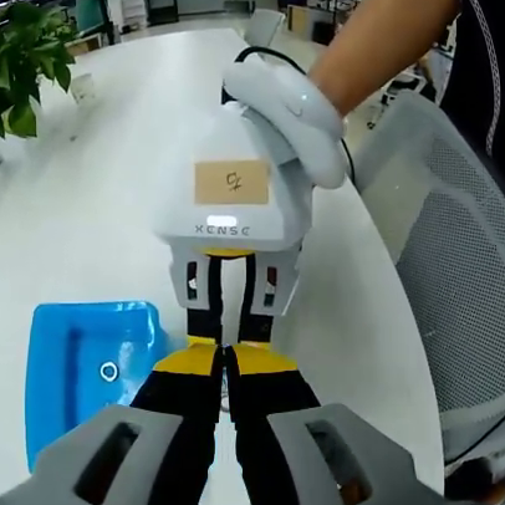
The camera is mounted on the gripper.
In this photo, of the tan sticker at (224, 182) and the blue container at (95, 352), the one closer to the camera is the tan sticker.
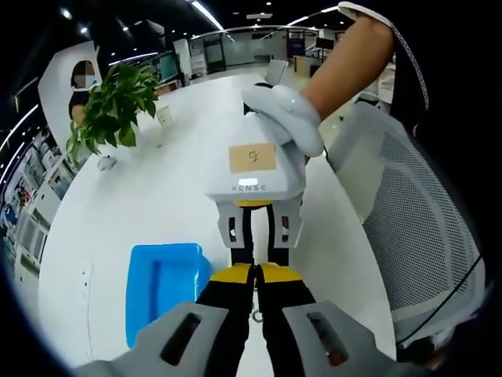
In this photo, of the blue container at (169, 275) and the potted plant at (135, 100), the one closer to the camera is the blue container.
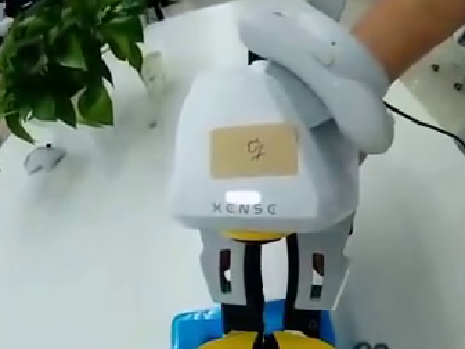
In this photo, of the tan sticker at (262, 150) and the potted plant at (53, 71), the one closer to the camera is the tan sticker.
